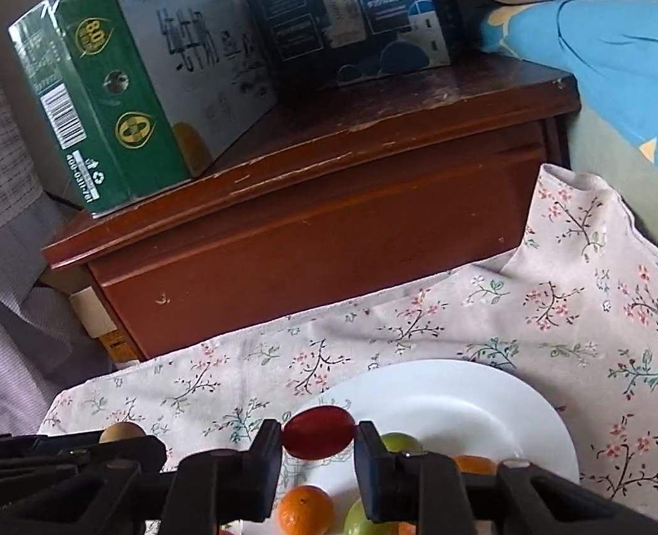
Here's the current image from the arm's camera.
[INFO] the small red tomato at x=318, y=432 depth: 13.5 cm
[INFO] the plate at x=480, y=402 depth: 29.1 cm
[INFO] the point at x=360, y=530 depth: 22.3 cm
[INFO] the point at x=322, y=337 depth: 40.4 cm
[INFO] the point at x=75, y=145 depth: 35.3 cm
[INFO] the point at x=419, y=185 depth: 38.0 cm
